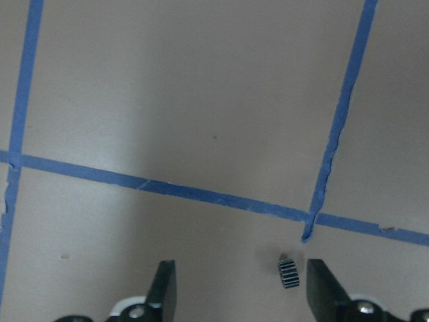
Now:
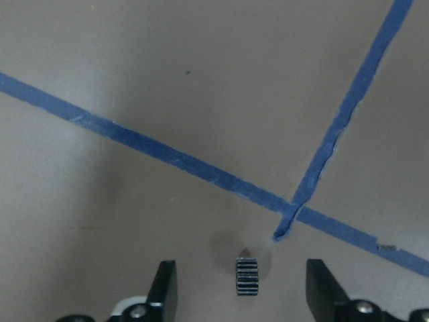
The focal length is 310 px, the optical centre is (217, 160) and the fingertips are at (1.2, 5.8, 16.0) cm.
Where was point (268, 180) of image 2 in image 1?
[289, 200]
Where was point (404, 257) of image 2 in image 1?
[402, 234]
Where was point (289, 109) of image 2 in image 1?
[292, 147]
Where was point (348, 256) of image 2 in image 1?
[360, 242]
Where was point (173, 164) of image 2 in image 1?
[217, 203]
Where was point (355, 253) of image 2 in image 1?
[365, 238]
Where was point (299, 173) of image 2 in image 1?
[310, 190]
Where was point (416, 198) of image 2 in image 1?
[400, 189]
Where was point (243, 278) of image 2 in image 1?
[286, 275]
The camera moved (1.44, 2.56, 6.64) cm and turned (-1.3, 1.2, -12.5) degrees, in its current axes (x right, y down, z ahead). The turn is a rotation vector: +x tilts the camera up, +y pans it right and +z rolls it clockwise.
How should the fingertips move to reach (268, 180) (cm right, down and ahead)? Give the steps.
Match in image 1: (289, 200)
Lens distortion: small
Corrected for the turn = (289, 200) rotated by (1.3, -1.2, 12.5) degrees = (273, 207)
Parallax in y = 207 - 180 = 27 px
Pixels from centre = 207 - 160 = 47 px
Depth = (focal length * move down - pixels from centre * move ahead) / parallax = (310 * 2.56 - 47 * 6.64) / 27 = (793.6 - 312.08) / 27 = 481.52 / 27 = 17.8 cm
Right of the camera = (x - centre x) * depth / focal length = (268 - 217) * 17.8 / 310 = 2.9 cm
Down from the camera = (y - centre y) * depth / focal length = (180 - 160) * 17.8 / 310 = 1.1 cm
From the fingertips = (right, down, depth) - fingertips = (2.9, 1.1, 17.8) - (1.2, 5.8, 16.0) = (1.7, -4.7, 1.8) cm
Is that point where the fingertips would close? no
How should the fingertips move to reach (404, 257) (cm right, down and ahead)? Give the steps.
Match in image 1: (402, 234)
Lens distortion: small
Corrected for the turn = (402, 234) rotated by (1.3, -1.2, 12.5) degrees = (373, 263)
Parallax in x = 373 - 404 = -31 px
Pixels from centre = 373 - 217 = 156 px
Depth = (focal length * move right - pixels from centre * move ahead) / parallax = (310 * 1.44 - 156 * 6.64) / (-31) = (446.4 - 1035.84) / (-31) = -589.44 / (-31) = 19.0 cm
Right of the camera = (x - centre x) * depth / focal length = (404 - 217) * 19.0 / 310 = 11.5 cm
Down from the camera = (y - centre y) * depth / focal length = (257 - 160) * 19.0 / 310 = 5.9 cm
From the fingertips = (right, down, depth) - fingertips = (11.5, 5.9, 19.0) - (1.2, 5.8, 16.0) = (10.3, 0.1, 3.0) cm
Is that point where the fingertips would close? no
